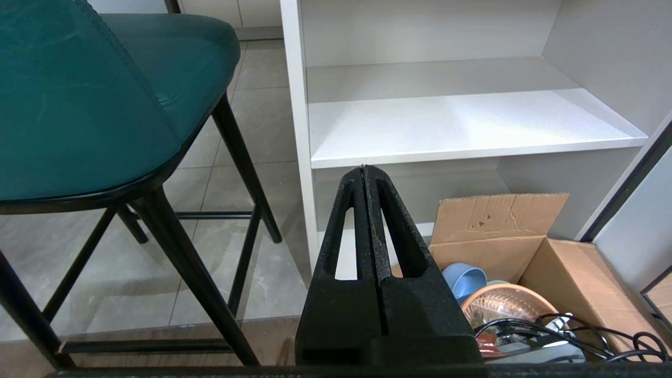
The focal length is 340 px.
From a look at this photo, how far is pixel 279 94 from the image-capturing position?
1.626m

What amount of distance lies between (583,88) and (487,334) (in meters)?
0.510

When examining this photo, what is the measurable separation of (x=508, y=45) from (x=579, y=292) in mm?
537

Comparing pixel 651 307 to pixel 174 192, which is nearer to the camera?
pixel 651 307

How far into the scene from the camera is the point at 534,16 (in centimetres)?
72.1

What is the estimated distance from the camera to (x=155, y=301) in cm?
86.5

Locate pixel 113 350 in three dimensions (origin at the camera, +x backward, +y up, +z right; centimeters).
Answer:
(-71.4, -33.8, -47.5)

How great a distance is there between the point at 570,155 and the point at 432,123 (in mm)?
355

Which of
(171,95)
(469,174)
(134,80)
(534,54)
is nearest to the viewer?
(134,80)

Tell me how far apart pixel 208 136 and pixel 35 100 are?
1.170 metres

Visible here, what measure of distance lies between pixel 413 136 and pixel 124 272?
2.827 ft

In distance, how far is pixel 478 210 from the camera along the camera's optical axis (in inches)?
24.78

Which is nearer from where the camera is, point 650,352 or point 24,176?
point 24,176

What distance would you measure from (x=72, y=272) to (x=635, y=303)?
3.663ft

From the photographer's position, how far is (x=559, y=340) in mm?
551

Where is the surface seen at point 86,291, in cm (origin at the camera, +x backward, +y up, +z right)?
(-88.7, -26.6, -66.0)

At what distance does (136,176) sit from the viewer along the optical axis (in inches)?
14.38

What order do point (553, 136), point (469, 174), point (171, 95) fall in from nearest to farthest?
1. point (171, 95)
2. point (553, 136)
3. point (469, 174)

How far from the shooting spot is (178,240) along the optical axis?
1.549ft

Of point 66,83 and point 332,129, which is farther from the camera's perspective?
point 332,129

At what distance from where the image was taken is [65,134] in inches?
11.80

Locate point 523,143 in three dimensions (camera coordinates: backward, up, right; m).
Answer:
(-0.545, 0.077, 0.300)

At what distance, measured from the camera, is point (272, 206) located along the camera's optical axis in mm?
1101
